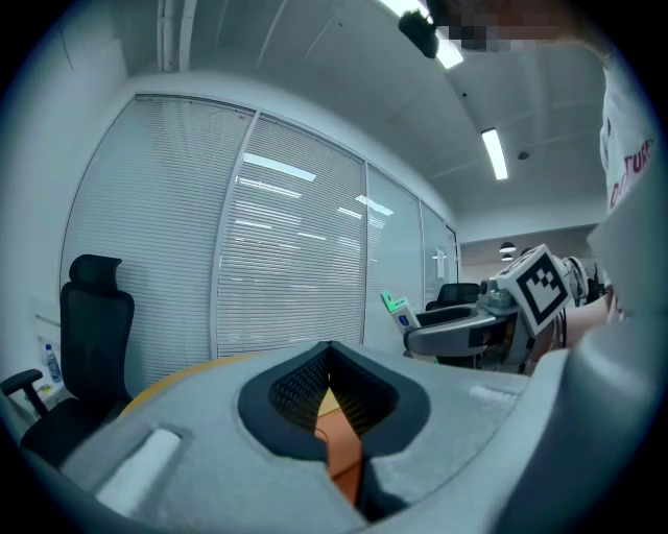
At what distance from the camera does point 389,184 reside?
5.634ft

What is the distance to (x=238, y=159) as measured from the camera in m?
0.814

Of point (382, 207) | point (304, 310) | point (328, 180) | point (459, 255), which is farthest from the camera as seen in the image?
point (459, 255)

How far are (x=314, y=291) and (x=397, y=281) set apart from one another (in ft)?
3.189

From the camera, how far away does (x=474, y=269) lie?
3.301m

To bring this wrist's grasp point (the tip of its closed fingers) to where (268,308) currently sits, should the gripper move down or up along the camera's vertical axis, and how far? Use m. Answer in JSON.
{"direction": "down", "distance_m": 0.205}

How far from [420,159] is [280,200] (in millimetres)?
2839

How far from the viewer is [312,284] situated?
1.067m

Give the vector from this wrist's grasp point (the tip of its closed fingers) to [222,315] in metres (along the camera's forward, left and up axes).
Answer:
(0.630, 0.618, -0.224)

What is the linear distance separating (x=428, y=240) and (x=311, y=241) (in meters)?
1.933

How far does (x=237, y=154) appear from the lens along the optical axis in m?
0.820

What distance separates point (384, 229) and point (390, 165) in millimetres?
1016

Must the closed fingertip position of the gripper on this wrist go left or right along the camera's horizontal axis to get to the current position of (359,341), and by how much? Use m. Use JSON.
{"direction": "right", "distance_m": 0.213}

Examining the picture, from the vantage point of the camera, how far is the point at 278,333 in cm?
90.6

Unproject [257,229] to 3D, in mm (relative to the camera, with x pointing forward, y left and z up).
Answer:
(885, 462, 214)

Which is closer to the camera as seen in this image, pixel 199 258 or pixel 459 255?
pixel 199 258

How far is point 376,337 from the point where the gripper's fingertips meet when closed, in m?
1.467

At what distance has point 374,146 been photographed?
1.653m

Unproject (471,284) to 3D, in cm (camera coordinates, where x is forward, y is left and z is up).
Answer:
(98.1, -105.5, -14.6)

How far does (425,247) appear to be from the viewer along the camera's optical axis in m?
2.082

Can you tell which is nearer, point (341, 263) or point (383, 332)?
point (341, 263)

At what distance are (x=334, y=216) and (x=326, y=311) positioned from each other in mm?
733

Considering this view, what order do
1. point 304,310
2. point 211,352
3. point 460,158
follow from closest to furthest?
point 211,352
point 304,310
point 460,158

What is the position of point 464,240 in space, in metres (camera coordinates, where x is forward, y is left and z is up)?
(3.221, -3.249, 0.619)

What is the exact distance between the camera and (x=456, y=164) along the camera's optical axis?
2385mm

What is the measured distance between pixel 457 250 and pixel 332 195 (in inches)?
140.93

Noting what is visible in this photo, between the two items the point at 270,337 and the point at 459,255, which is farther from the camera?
the point at 459,255
